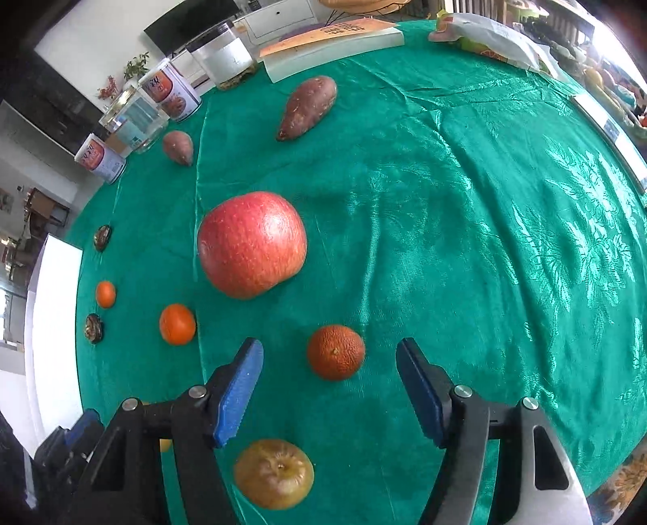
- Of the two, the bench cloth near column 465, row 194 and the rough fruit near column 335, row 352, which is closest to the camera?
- the rough fruit
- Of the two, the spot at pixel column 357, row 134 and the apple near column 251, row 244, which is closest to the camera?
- the apple near column 251, row 244
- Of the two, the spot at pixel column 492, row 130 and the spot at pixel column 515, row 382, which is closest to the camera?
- the spot at pixel column 515, row 382
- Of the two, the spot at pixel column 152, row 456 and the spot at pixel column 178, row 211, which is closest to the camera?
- the spot at pixel column 152, row 456
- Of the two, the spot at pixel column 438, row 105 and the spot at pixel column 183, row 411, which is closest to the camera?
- the spot at pixel column 183, row 411
